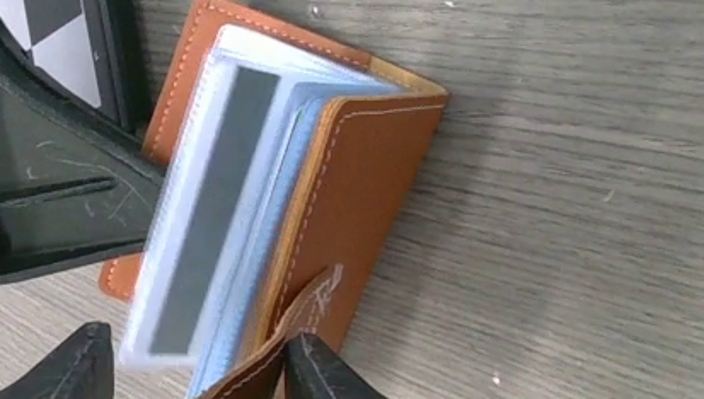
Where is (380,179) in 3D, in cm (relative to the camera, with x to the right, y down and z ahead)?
(0.7, -0.5, 19.8)

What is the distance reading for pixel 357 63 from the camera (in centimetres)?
22.3

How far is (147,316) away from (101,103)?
0.104 meters

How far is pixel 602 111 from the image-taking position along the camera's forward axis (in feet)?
0.627

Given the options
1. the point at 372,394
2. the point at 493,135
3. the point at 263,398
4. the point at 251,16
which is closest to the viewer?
the point at 372,394

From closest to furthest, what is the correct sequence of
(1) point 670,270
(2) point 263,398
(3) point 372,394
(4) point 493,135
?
1. (3) point 372,394
2. (2) point 263,398
3. (1) point 670,270
4. (4) point 493,135

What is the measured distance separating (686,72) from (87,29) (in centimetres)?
19.1

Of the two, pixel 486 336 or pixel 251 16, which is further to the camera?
pixel 251 16

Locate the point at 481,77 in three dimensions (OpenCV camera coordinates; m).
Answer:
(0.033, -0.032, 0.207)

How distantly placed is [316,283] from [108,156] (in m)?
0.081

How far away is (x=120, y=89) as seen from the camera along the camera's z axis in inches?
10.03

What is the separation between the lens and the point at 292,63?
201mm

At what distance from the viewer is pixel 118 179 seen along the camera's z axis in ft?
0.721

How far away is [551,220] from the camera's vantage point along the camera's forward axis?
19.8 centimetres

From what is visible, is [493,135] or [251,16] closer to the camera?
[493,135]

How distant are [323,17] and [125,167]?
7.6 centimetres

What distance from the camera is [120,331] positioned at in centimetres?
29.2

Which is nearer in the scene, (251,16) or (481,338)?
(481,338)

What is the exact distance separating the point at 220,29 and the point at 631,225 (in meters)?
0.118

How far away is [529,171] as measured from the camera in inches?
7.90

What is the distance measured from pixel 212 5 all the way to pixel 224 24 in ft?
0.065

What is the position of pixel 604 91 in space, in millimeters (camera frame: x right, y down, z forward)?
(58, -25, 191)

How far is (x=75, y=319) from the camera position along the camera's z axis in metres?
0.310
